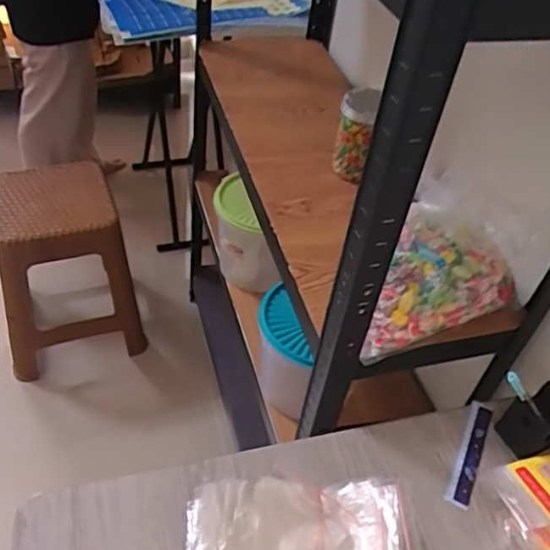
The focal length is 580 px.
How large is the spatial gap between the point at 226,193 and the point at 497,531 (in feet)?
2.507

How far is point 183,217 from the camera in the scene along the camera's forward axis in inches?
94.11

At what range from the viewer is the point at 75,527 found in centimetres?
63.6

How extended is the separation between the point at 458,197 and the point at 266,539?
0.440 meters

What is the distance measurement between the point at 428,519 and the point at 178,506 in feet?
0.943

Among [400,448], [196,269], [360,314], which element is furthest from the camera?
[196,269]

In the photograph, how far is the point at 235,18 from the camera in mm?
1280

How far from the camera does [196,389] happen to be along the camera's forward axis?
1778 mm

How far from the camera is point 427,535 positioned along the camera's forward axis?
67.4 centimetres

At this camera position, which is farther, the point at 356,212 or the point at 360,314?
the point at 360,314

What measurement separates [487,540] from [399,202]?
410 millimetres

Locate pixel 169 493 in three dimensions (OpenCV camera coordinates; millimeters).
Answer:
(-119, 248, 670)

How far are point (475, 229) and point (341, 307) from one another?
7.99 inches

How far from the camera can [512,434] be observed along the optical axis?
2.394 feet

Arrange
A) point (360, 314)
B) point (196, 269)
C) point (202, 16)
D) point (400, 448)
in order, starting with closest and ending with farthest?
point (360, 314), point (400, 448), point (202, 16), point (196, 269)

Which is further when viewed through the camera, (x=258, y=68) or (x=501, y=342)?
(x=258, y=68)

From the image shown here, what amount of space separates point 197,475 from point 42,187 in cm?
97.6

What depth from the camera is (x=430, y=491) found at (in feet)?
2.323

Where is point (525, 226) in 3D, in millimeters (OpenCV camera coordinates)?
(294, -57, 689)

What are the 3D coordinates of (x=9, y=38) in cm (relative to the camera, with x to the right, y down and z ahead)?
(-91.5, -81.7, 198.6)

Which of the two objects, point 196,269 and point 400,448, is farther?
point 196,269

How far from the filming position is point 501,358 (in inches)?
32.62

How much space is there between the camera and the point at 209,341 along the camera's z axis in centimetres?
180.3
